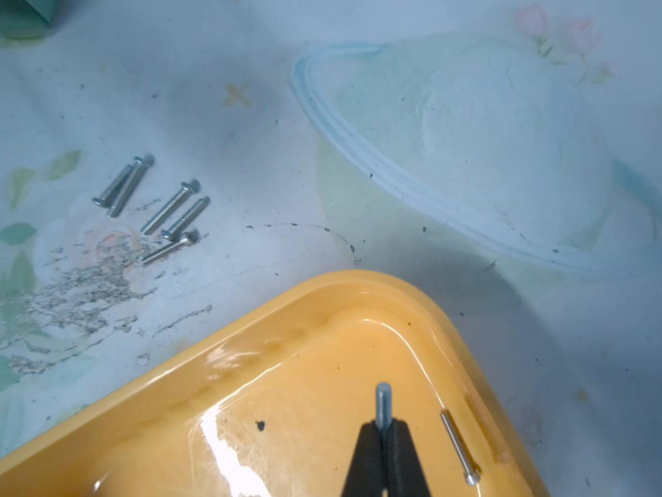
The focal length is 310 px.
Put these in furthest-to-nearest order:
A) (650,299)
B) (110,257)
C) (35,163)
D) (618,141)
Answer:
(35,163) → (110,257) → (618,141) → (650,299)

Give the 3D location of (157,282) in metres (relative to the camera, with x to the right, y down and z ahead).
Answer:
(-0.113, 0.022, 0.226)

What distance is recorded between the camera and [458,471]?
16.1 centimetres

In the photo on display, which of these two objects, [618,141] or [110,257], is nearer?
[618,141]

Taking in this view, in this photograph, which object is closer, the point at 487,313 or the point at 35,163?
the point at 487,313

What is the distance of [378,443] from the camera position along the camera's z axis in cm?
8.1

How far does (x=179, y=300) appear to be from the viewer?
220 mm

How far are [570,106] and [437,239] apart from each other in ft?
0.433

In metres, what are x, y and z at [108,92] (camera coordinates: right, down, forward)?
(-0.168, -0.112, 0.271)

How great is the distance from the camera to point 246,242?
22.1 cm

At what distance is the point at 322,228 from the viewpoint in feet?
0.697

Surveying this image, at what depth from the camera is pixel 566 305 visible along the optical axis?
0.170 m

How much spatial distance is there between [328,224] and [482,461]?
16.0 centimetres

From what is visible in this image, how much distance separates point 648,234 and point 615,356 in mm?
77

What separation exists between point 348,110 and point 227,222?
11.4 centimetres

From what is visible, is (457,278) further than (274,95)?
No

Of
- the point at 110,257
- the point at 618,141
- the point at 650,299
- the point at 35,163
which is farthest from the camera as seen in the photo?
the point at 35,163

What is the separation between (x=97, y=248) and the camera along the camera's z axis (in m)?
0.241

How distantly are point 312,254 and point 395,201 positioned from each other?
65mm

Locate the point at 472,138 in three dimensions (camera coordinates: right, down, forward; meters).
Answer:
(0.100, -0.071, 0.206)

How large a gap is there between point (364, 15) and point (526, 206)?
186 mm

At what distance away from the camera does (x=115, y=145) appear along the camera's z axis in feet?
0.849

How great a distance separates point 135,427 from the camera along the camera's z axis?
7.62 inches
